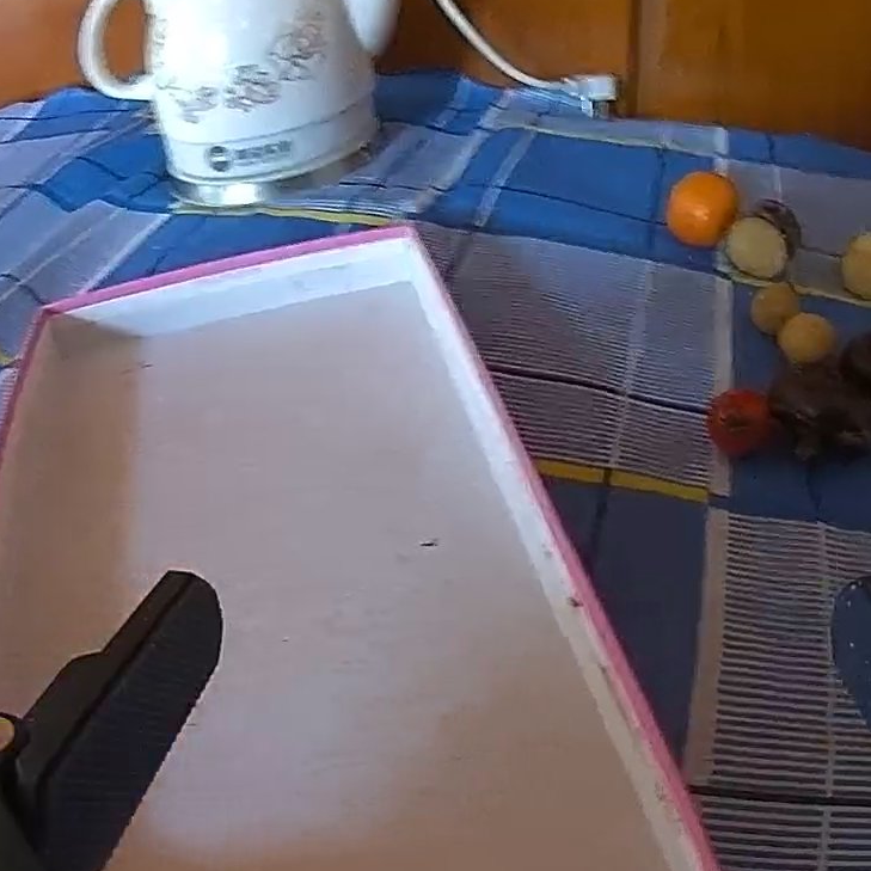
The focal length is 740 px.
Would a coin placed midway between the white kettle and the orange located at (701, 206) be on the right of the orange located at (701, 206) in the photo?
no
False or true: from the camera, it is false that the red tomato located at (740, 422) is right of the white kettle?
false
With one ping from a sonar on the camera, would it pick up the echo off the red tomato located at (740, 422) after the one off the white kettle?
no
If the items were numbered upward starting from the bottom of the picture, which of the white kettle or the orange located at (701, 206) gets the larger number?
the white kettle
